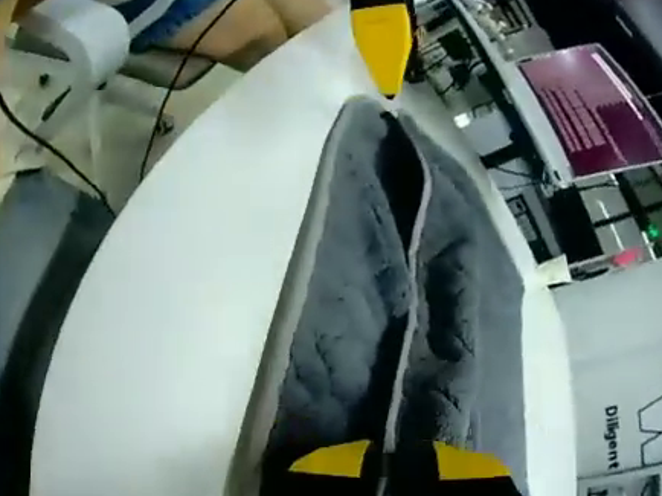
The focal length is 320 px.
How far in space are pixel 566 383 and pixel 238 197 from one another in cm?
97.4

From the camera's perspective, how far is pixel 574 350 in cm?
189.9

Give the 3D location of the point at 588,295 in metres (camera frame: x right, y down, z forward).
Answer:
(2.090, 0.322, 2.005)

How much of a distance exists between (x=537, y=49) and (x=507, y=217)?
18.792 ft

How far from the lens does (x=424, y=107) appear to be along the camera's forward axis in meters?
0.397

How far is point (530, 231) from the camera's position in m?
2.094

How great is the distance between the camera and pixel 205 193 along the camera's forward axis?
0.417ft

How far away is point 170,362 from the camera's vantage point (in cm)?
9.2

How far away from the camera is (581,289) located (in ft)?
6.797

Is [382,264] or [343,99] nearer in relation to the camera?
[382,264]

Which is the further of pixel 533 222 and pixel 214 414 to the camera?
pixel 533 222

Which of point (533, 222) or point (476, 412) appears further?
point (533, 222)

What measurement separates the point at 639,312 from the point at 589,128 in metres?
2.363

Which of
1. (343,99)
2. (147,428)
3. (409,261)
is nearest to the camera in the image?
(147,428)

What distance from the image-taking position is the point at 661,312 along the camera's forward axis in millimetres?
1444

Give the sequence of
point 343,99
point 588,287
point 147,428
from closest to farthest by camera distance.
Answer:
1. point 147,428
2. point 343,99
3. point 588,287

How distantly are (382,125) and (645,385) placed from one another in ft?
9.186

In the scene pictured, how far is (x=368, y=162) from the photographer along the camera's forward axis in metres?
0.212

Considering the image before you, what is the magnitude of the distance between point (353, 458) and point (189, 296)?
7.7cm

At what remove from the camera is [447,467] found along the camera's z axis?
73 millimetres

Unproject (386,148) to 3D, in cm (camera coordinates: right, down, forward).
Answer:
(4.0, -7.7, 23.8)

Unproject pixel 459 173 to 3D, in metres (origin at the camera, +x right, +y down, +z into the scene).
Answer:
(0.128, -0.080, 0.306)

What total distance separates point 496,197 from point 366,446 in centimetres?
57.5
